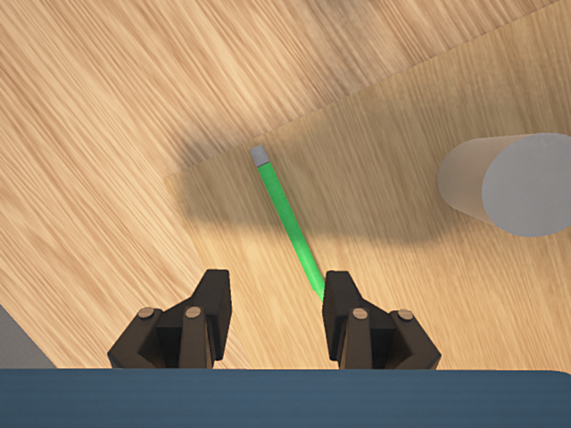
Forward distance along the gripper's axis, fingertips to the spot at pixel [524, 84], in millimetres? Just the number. 74
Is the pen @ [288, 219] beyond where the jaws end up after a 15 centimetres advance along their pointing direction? no
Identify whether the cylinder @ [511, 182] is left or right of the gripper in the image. right
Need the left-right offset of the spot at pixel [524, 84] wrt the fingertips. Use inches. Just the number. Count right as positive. +5.2
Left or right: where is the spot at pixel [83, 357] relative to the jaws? left
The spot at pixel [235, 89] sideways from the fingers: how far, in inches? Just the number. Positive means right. -1.0
